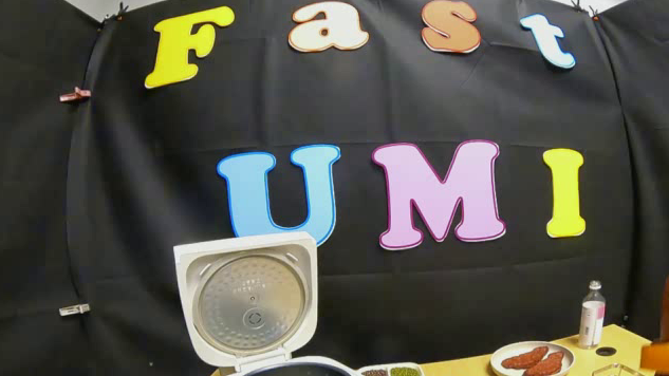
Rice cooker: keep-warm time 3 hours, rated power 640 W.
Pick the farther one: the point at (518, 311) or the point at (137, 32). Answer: the point at (137, 32)
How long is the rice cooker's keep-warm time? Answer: 3 hours
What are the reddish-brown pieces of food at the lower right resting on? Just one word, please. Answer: Plate
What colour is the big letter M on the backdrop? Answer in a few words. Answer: Pinkish purple
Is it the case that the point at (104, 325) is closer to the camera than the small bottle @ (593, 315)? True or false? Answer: false
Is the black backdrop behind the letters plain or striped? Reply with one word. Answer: Plain
